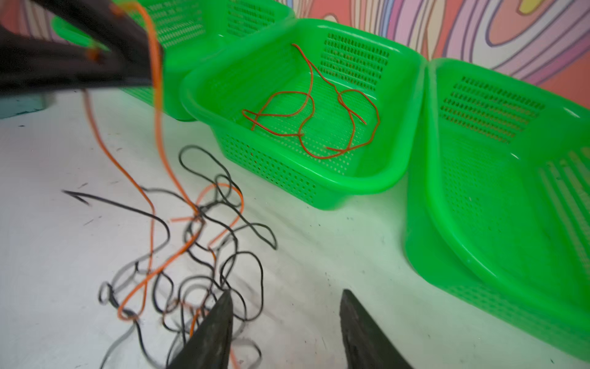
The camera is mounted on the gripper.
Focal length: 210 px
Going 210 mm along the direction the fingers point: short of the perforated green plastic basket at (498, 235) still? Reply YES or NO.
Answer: NO
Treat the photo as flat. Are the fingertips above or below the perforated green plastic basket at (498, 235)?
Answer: below
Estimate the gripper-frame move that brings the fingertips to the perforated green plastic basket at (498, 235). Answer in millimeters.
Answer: right by 285 mm, down by 90 mm, forward by 148 mm
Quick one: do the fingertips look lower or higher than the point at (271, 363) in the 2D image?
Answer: higher
